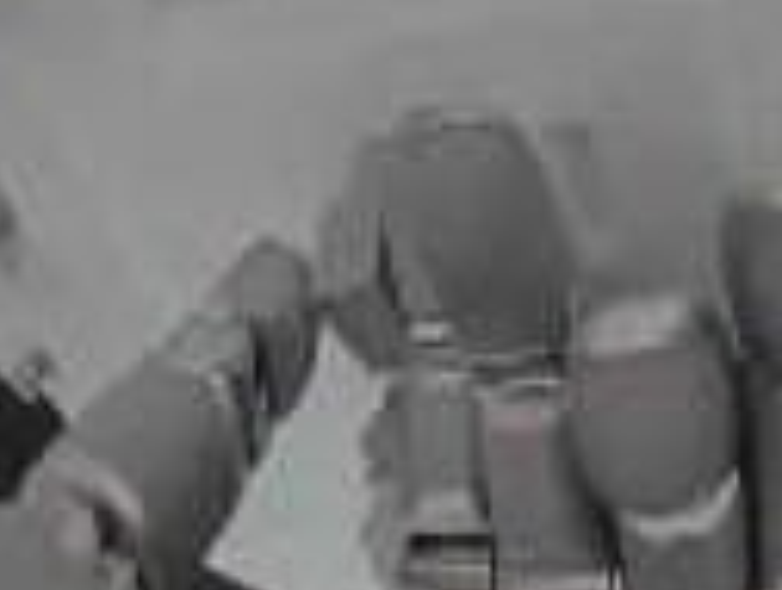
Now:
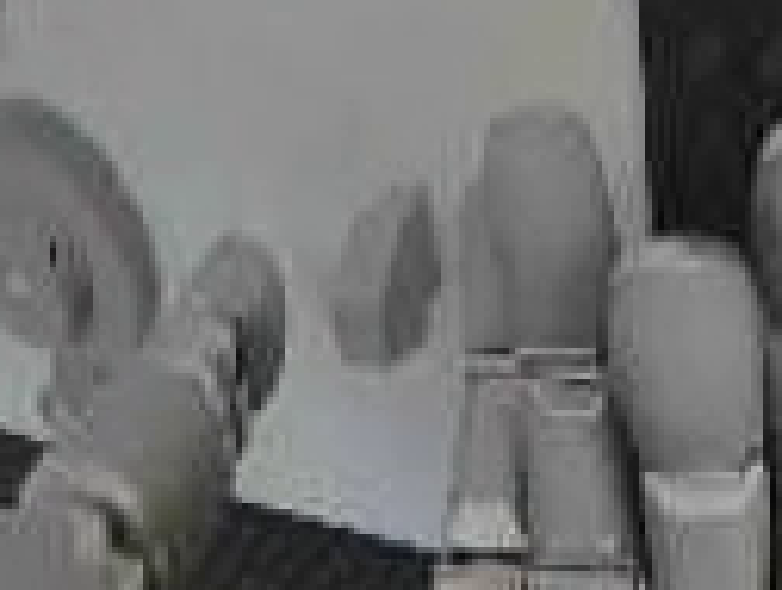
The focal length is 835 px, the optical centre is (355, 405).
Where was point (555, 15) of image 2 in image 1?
out of view
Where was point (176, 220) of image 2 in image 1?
out of view
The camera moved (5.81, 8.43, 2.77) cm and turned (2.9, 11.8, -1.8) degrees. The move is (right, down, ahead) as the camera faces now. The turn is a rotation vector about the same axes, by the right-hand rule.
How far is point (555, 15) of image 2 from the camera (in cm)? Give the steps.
In image 1: out of view, so can't triangulate
Depth by eye ≈ 11.7 cm
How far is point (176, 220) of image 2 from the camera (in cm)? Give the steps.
In image 1: out of view, so can't triangulate
Depth by eye ≈ 18.1 cm
